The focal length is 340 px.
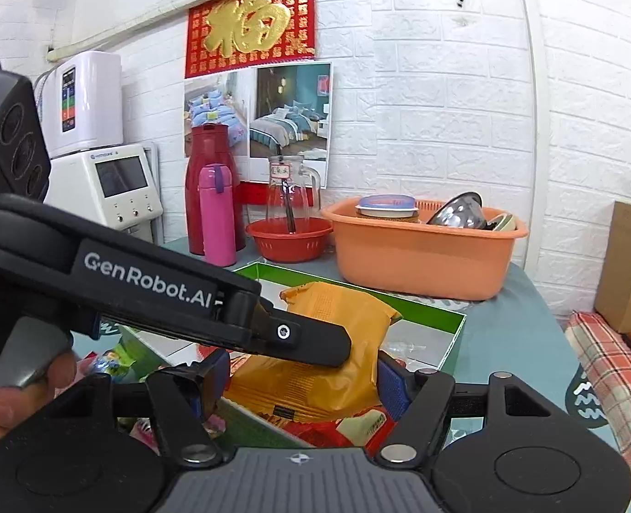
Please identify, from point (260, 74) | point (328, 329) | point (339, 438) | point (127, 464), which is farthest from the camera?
point (260, 74)

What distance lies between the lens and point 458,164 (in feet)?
2.108

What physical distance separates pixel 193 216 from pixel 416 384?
2.314 ft

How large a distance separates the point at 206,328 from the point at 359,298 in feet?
0.256

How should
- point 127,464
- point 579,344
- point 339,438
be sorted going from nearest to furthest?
point 127,464, point 339,438, point 579,344

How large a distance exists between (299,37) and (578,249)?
0.772 m

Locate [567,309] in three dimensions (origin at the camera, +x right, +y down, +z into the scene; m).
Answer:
(0.586, 0.114, 0.629)

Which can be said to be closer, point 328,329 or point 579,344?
point 328,329

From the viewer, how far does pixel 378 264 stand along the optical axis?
1.649 ft

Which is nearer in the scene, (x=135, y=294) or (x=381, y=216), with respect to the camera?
(x=135, y=294)

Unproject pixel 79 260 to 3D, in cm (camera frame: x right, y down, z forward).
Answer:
(-5.7, 0.0, 6.8)

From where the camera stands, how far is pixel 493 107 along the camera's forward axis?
581mm

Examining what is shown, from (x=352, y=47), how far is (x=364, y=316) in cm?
68.8

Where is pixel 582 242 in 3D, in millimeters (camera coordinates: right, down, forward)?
(586, -39, 581)

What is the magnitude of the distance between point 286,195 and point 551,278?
2.013 ft

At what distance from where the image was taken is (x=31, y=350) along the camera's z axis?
8.1 cm

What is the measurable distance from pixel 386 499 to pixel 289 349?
0.073 metres

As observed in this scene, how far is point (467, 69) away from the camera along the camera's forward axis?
1.886 feet

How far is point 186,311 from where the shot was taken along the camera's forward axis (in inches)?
3.39

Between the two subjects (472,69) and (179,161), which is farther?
(179,161)

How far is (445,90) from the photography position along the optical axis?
0.604 meters

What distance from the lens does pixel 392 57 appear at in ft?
2.031

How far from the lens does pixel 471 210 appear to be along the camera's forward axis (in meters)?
0.451
